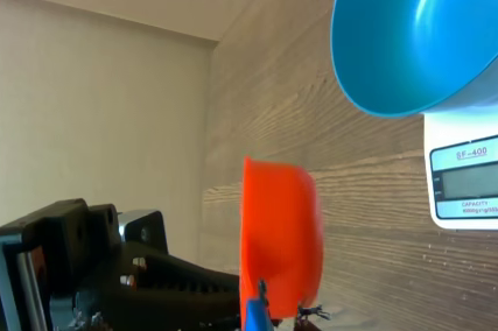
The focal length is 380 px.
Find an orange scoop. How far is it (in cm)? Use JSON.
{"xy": [282, 225], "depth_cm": 12.2}
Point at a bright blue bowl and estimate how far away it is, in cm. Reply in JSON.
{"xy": [439, 50], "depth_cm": 28.1}
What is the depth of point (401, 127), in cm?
36.0
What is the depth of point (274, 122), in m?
0.614
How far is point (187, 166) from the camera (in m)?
0.976
